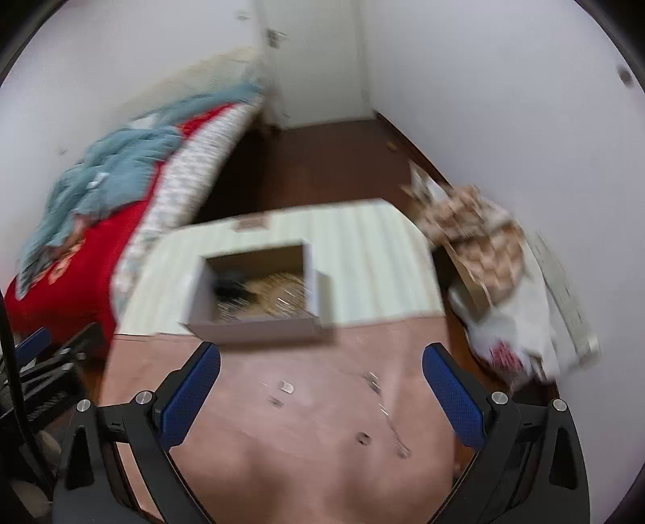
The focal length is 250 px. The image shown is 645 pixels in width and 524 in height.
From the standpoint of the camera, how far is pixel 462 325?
0.752 meters

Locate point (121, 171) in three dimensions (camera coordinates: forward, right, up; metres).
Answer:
(0.617, -0.709, 0.365)

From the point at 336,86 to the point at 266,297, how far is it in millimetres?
2275

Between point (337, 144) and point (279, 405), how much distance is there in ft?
6.133

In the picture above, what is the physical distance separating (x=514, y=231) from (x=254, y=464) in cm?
83.9

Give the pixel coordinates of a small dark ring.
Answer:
[363, 438]

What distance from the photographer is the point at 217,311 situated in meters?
0.380

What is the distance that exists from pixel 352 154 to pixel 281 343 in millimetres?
1594

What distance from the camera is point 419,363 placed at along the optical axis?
294 mm

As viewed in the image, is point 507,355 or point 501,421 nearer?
point 501,421

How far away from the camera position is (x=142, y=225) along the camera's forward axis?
21.29 inches

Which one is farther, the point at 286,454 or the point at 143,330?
the point at 143,330

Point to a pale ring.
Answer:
(287, 387)

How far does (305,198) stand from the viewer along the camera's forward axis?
1319 mm

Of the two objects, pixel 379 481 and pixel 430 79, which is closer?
pixel 379 481

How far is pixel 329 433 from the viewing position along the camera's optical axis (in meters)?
0.256

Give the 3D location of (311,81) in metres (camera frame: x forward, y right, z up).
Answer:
(1.749, -0.087, 1.738)

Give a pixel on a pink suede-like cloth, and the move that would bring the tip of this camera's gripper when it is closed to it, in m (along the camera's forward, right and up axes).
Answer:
(322, 463), offset (0.103, 0.001, -0.188)

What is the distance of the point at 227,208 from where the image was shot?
135.9 cm

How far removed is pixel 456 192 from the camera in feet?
2.334

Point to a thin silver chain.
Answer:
[384, 408]
